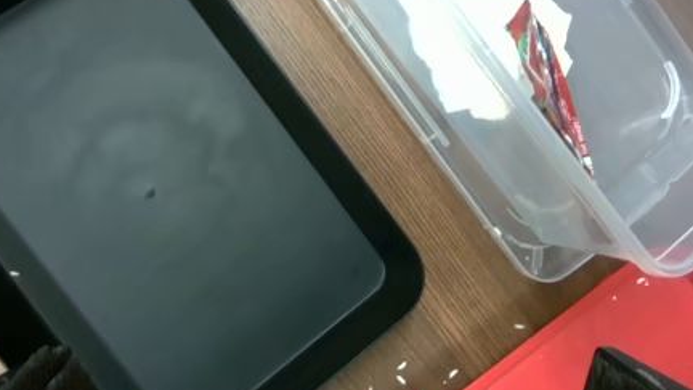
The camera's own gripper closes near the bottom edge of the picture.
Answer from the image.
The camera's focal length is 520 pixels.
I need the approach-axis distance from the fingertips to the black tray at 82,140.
about 19.7 cm

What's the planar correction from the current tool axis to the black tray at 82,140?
14.0 cm left, 2.8 cm down

